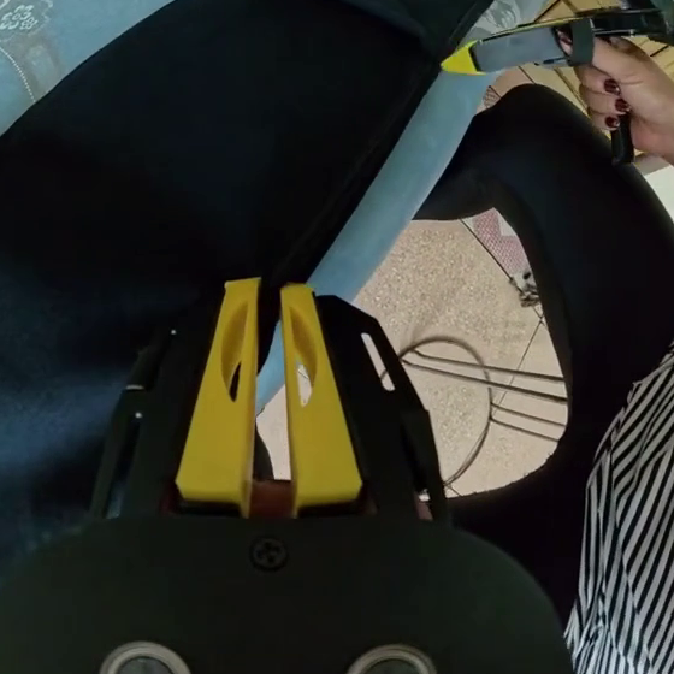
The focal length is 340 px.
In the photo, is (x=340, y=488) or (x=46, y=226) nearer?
(x=340, y=488)

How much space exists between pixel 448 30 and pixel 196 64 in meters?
0.297

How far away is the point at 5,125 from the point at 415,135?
0.400 m

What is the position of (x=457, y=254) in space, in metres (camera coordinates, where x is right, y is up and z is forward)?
(0.415, 0.266, 1.100)

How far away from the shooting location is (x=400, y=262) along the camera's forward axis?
1.020 m

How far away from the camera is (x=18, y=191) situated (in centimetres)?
15.5

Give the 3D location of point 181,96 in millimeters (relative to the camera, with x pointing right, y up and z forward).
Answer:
(-117, 190, 205)

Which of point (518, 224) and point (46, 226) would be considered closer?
point (46, 226)

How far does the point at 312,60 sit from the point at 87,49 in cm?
22.1

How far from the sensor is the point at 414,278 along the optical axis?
104.1 centimetres

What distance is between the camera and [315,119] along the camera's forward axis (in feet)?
0.780

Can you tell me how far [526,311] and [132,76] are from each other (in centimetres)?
139.5

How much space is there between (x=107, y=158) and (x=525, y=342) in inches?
55.41

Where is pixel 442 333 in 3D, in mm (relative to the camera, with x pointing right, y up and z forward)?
(342, 6, 1087)

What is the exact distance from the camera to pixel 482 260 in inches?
45.00

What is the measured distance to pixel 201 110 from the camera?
21.0cm

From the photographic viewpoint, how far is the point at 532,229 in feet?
1.328

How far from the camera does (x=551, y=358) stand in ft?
4.307

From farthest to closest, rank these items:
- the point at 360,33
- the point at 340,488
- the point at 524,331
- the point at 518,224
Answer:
the point at 524,331 → the point at 518,224 → the point at 360,33 → the point at 340,488

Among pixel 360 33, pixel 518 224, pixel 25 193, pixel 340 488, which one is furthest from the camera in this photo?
pixel 518 224

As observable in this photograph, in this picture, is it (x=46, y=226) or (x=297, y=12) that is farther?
(x=297, y=12)

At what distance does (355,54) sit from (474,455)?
1221 mm

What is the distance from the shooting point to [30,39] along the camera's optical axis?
0.509ft
